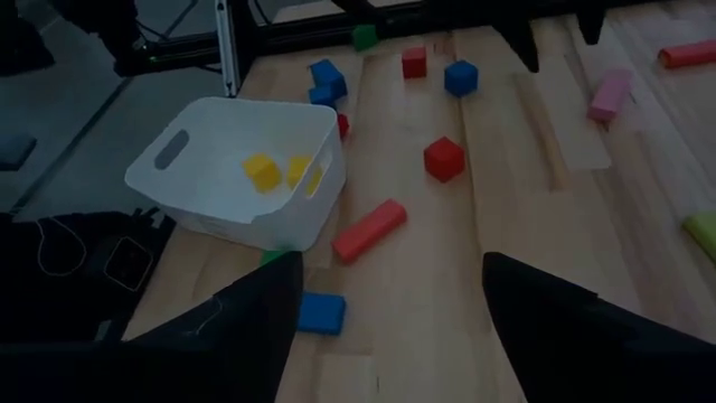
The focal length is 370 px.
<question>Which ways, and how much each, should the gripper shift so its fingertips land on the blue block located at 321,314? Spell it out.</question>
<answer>two inches left; five inches down; six inches forward</answer>
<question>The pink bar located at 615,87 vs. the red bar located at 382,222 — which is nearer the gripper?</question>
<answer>the red bar</answer>
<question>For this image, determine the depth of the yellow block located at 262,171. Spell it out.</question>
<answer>sixteen inches</answer>
